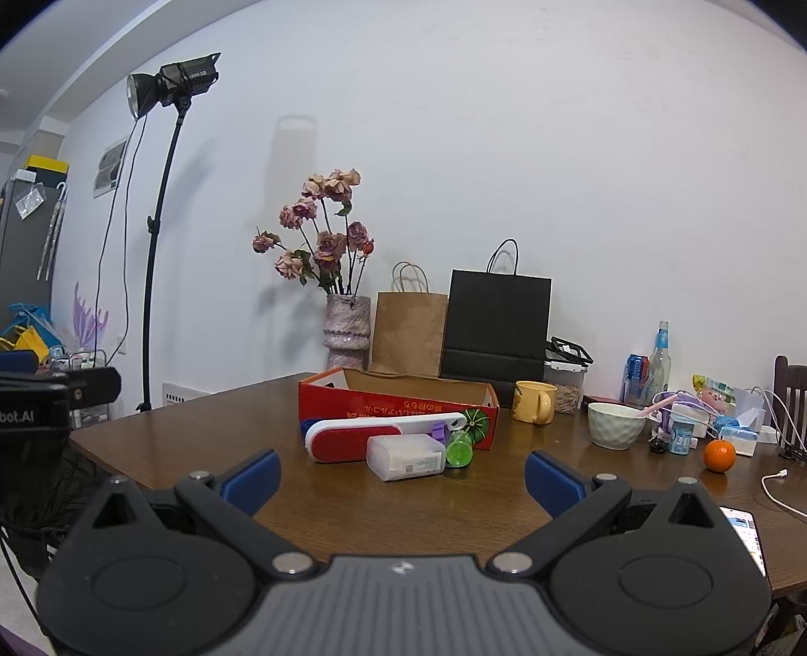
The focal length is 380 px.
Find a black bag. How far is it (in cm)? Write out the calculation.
Position in the image: (497, 317)
Opposite edges: (446, 317), (547, 327)
Size in pixels = sqrt((547 - 446)^2 + (327 - 317)^2) = 101 px
Physical size ≈ 25.2 cm
Depth = focal length * physical size / size in pixels = 380 * 25.2 / 101 = 94.8 cm
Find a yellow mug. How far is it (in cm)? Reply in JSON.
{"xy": [533, 399], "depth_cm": 75.4}
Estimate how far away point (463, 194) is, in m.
0.991
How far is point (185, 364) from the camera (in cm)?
135.2
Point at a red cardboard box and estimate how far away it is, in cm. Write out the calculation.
Position in the image: (337, 392)
Opposite edges: (298, 388), (496, 418)
Size in pixels = sqrt((496 - 298)^2 + (418 - 388)^2) = 200 px
Physical size ≈ 32.7 cm
Depth = focal length * physical size / size in pixels = 380 * 32.7 / 200 = 62.1 cm
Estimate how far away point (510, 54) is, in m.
0.888
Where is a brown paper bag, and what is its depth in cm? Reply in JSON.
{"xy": [410, 320], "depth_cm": 100.6}
